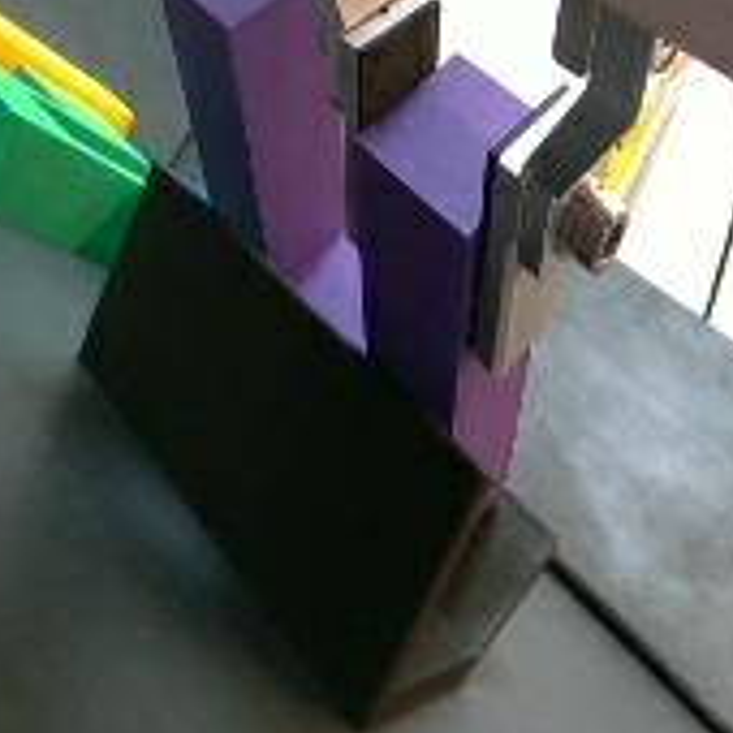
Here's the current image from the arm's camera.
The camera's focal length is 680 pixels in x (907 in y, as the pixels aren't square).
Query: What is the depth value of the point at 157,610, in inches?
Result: 5.2 in
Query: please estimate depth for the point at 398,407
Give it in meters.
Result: 0.145 m
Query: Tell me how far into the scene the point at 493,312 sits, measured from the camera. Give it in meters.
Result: 0.124 m
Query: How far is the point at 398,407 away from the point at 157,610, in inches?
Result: 2.2 in
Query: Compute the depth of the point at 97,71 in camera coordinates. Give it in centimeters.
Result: 48.7 cm
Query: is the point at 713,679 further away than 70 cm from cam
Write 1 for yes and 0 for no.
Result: 0
